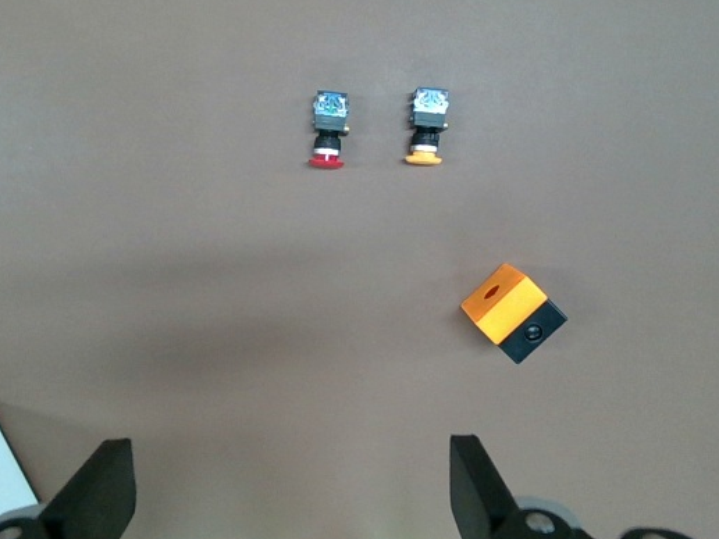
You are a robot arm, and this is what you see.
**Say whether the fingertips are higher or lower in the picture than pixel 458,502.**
higher

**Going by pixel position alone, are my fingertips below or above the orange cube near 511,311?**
below

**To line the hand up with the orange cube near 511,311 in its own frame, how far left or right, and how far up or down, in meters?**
0.204 meters to the right, then 0.048 meters down

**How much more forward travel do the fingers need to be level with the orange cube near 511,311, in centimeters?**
about 38.5 centimeters

